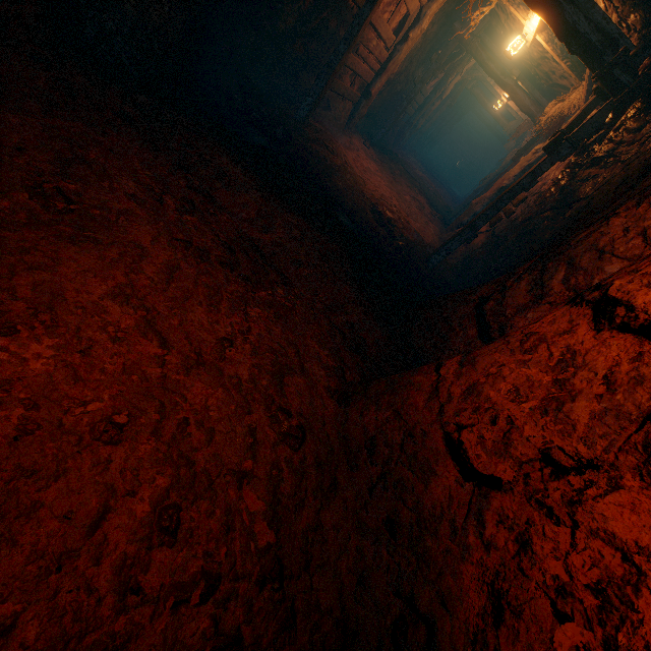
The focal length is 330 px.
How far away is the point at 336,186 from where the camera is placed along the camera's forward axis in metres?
6.32

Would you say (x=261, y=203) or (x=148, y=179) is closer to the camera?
(x=148, y=179)

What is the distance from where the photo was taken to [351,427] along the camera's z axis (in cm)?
245

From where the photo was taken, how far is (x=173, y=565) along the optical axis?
142cm

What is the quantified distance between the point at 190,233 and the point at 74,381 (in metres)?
1.58

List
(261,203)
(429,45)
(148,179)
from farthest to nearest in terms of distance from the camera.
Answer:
(429,45) → (261,203) → (148,179)

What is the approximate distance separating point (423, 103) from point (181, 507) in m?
16.0

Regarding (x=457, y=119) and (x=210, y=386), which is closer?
(x=210, y=386)

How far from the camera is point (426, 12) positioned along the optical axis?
743 cm

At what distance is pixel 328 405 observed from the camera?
2.57 m

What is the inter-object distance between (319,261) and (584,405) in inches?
110

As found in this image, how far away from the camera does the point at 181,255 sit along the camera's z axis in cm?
251

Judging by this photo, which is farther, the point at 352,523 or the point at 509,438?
the point at 352,523

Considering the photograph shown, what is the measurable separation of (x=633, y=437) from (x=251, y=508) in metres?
1.82

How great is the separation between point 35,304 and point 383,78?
951 centimetres

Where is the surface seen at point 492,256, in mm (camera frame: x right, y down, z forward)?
(3277, -1345, 6375)

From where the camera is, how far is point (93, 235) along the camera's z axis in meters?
2.17

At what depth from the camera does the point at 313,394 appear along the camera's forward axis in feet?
8.34

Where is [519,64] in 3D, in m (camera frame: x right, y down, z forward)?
(6.34, -8.54, 10.65)

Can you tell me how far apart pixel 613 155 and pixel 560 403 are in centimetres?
482

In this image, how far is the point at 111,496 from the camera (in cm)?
140

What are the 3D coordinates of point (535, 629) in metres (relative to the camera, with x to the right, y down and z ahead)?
(0.79, 1.14, 1.22)

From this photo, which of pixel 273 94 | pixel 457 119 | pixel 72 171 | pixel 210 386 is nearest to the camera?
pixel 210 386
